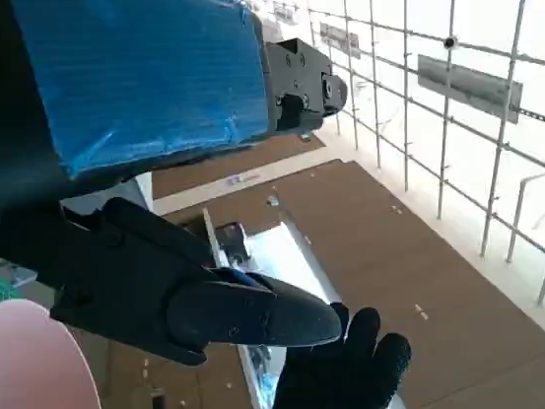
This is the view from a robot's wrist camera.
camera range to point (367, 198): 332 cm
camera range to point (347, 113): 466 cm
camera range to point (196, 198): 376 cm
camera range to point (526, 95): 253 cm
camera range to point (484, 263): 276 cm
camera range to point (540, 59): 236 cm
